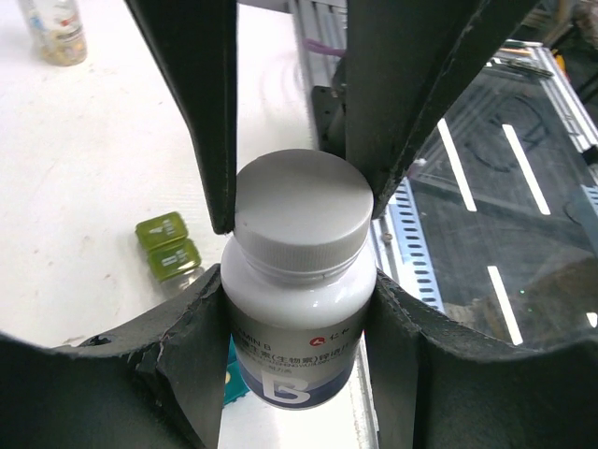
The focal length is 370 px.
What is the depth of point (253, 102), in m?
0.465
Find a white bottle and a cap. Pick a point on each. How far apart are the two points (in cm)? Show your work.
White bottle: at (297, 271), depth ≈ 9.4 cm
Cap: at (304, 205), depth ≈ 9.6 cm
Difference in the image plane ≈ 1.7 cm
Depth difference = 9.6 - 9.4 = 0.2 cm
Distance = √(difference in the image plane² + depth difference²) = √(1.7² + 0.2²) = 1.7 cm
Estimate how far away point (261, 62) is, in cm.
50.5
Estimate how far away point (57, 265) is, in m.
0.313
